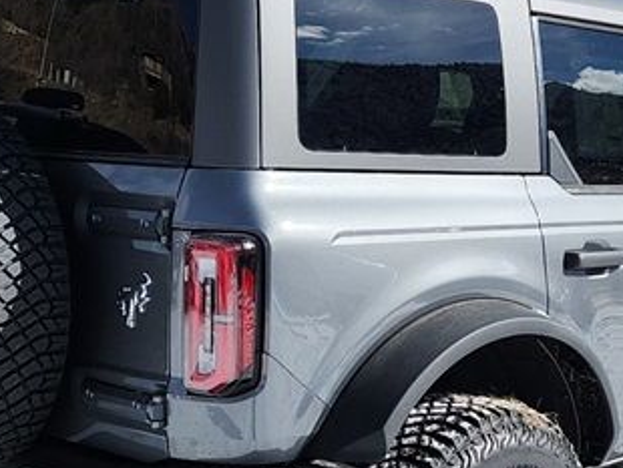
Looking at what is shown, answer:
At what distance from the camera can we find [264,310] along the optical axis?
2439mm

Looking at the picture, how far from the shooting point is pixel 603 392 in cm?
321

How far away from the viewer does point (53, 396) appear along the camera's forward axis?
2.60 m

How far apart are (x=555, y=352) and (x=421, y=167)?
0.72m

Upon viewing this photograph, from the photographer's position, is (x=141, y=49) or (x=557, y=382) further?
(x=557, y=382)

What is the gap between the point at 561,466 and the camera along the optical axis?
292 cm

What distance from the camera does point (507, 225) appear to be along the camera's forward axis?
9.71 feet

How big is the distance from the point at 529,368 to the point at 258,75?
4.15 ft

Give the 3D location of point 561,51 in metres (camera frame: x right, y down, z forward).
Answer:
(0.74, -0.54, 3.32)

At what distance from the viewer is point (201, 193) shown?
246 centimetres

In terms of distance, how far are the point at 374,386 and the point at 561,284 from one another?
766mm

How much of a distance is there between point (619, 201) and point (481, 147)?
1.91ft

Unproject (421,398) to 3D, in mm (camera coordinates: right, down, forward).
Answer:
(269, 404, 2741)

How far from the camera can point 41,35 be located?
300 cm

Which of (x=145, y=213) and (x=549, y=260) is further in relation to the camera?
(x=549, y=260)

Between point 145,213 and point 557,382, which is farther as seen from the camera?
point 557,382

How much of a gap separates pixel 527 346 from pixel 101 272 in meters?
1.22

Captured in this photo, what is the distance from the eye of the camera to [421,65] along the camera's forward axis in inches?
115

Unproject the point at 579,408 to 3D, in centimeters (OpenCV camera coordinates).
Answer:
(80, 52, 330)

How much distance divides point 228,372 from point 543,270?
1.02 metres

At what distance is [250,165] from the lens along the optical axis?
2.48 meters
